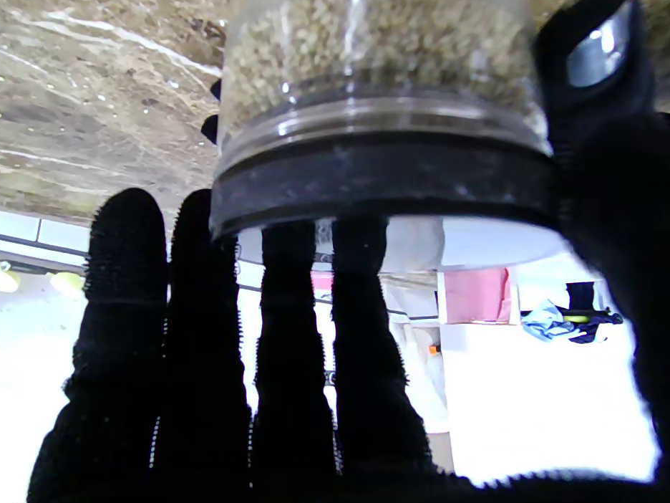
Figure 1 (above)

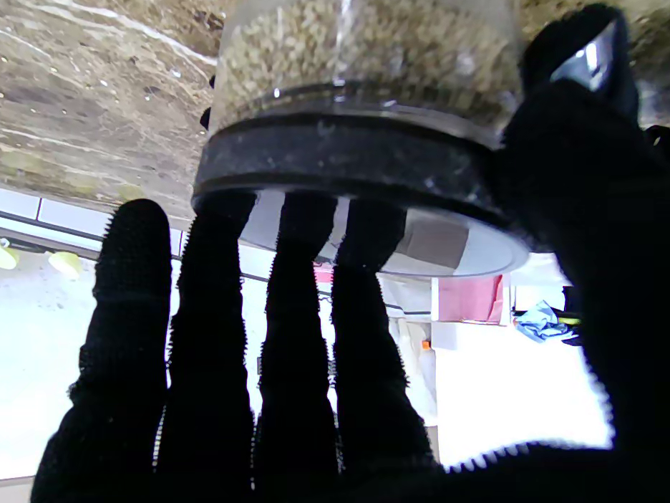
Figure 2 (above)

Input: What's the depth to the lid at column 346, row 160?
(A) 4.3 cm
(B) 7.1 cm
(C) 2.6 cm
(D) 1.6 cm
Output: B
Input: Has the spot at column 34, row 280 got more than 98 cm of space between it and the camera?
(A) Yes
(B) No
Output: B
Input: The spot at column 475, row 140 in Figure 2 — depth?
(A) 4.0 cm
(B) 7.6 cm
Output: B
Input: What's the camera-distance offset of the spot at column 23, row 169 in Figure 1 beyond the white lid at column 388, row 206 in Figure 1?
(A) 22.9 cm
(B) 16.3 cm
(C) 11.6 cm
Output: A
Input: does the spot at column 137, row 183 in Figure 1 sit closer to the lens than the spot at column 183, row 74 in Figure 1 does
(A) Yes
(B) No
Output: B
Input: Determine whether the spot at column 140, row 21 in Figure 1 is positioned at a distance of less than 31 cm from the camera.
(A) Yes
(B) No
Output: A
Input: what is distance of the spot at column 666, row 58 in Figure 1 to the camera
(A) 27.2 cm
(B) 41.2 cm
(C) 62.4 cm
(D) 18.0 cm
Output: D
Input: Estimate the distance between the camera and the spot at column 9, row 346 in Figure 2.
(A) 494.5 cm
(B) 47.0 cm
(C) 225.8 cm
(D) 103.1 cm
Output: B
